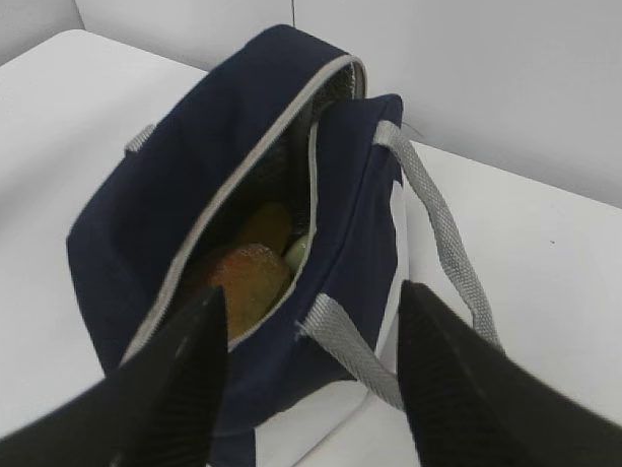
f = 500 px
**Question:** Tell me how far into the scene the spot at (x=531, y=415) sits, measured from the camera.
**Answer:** 6.9 cm

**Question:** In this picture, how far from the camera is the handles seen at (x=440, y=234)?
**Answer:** 28.1 cm

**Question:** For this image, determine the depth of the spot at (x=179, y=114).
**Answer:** 26.9 cm

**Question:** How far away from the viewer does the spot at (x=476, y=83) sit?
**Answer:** 51.9 cm

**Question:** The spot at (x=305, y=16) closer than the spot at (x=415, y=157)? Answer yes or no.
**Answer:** no

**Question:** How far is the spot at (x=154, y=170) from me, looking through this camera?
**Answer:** 25.5 cm

